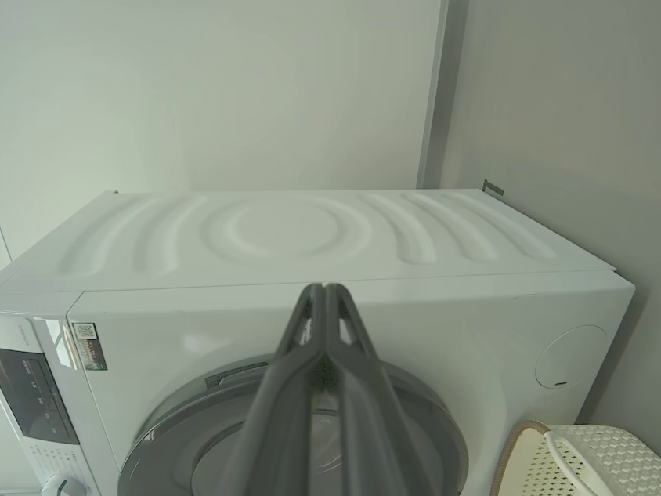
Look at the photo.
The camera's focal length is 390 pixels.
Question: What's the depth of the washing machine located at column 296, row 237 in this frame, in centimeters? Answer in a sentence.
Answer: From the viewpoint of this photo, the washing machine located at column 296, row 237 is 61.0 centimeters away.

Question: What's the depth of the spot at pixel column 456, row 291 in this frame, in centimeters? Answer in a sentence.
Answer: From the viewpoint of this photo, the spot at pixel column 456, row 291 is 47.7 centimeters away.

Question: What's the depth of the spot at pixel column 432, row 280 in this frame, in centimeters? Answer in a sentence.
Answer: From the viewpoint of this photo, the spot at pixel column 432, row 280 is 50.6 centimeters away.

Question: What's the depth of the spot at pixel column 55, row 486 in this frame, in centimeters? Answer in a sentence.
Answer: From the viewpoint of this photo, the spot at pixel column 55, row 486 is 46.3 centimeters away.

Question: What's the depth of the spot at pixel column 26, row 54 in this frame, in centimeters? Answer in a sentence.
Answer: From the viewpoint of this photo, the spot at pixel column 26, row 54 is 80.7 centimeters away.

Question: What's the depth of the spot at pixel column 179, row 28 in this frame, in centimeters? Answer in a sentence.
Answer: From the viewpoint of this photo, the spot at pixel column 179, row 28 is 85.9 centimeters away.

